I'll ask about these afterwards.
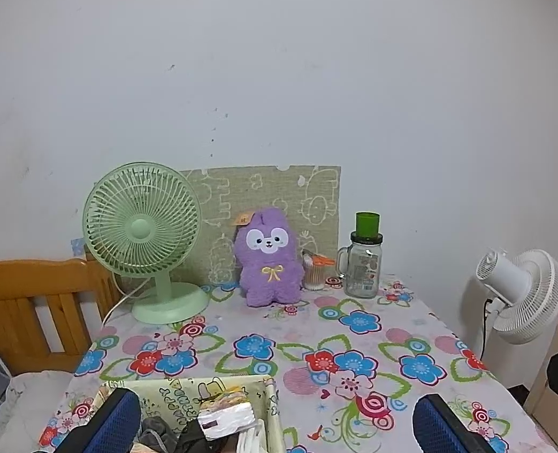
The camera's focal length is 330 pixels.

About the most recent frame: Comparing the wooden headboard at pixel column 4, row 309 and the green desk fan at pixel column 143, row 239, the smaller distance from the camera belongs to the green desk fan.
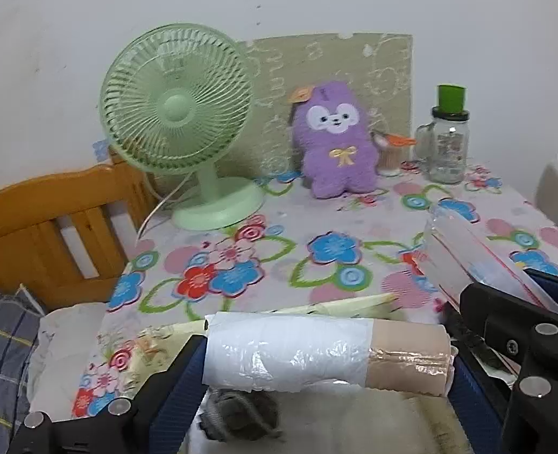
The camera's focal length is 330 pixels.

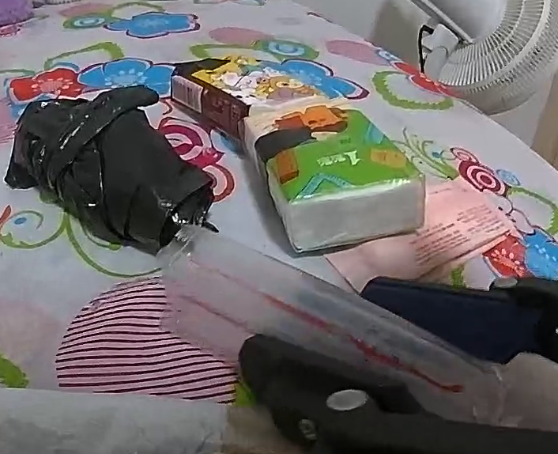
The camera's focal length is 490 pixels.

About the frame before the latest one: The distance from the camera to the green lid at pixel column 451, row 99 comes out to 50 centimetres.
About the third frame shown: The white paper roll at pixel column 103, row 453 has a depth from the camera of 9 centimetres.
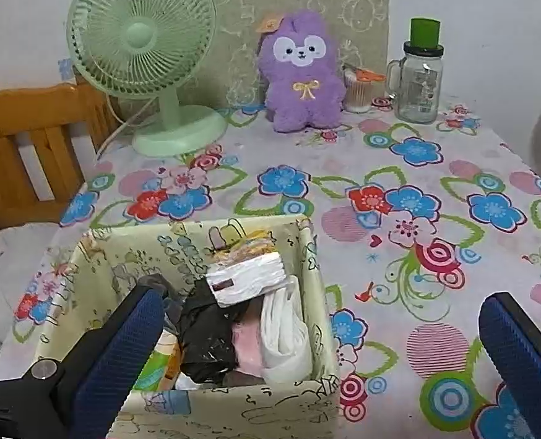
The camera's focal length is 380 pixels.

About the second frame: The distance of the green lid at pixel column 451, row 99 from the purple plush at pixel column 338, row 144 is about 22 centimetres.
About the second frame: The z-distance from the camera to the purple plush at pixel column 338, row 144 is 55 centimetres.
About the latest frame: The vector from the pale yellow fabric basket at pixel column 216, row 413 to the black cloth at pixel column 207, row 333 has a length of 7 centimetres.
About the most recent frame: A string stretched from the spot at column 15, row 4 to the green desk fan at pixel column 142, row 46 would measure 44 centimetres.
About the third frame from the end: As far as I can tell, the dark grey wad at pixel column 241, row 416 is 21 centimetres from the camera.
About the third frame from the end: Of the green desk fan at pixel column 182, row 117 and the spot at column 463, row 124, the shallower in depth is the green desk fan at pixel column 182, row 117.
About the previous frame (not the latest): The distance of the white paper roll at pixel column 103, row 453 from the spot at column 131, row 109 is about 14 centimetres.
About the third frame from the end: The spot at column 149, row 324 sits 37 centimetres from the camera.
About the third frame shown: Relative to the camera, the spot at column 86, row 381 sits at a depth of 13 centimetres.
